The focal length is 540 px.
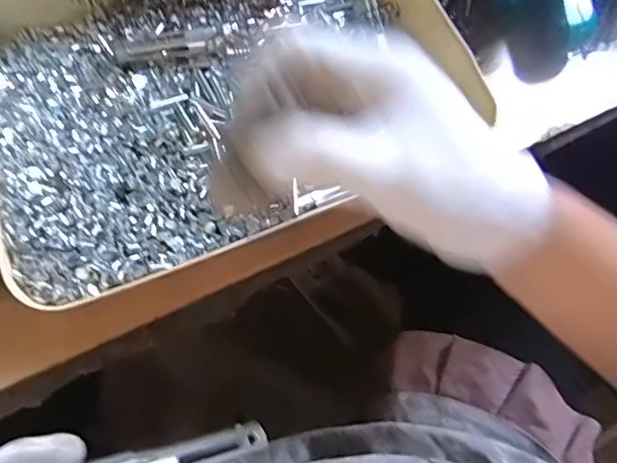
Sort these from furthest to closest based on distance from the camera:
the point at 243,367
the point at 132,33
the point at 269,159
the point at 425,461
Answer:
the point at 243,367 > the point at 425,461 > the point at 132,33 > the point at 269,159

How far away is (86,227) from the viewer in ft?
0.992

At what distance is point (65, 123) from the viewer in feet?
1.081

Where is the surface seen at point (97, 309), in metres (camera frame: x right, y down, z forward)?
(-0.132, 0.048, 0.326)

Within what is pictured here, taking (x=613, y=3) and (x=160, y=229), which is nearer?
(x=160, y=229)

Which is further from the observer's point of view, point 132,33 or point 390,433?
point 390,433

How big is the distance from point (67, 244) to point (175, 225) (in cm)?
6.3

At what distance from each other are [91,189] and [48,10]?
0.455ft

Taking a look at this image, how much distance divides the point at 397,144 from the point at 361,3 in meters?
0.274

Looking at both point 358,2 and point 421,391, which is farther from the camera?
point 421,391

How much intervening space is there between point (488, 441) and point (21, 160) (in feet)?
1.377

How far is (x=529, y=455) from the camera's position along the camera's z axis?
0.468 meters

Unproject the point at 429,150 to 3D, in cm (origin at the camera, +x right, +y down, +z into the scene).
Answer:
(4.2, -2.9, 19.9)

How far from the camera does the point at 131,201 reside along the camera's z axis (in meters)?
0.317

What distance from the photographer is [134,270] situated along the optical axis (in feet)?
0.981

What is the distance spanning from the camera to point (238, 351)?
0.864 m

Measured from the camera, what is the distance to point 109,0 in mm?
350

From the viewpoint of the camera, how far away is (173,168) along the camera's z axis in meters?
0.329

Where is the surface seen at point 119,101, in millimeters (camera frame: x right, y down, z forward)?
(-126, -86, 344)

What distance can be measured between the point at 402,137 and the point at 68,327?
23.6 centimetres

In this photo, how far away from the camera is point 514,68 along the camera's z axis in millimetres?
462

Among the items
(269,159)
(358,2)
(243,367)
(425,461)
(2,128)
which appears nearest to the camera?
(269,159)

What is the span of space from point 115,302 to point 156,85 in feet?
0.485
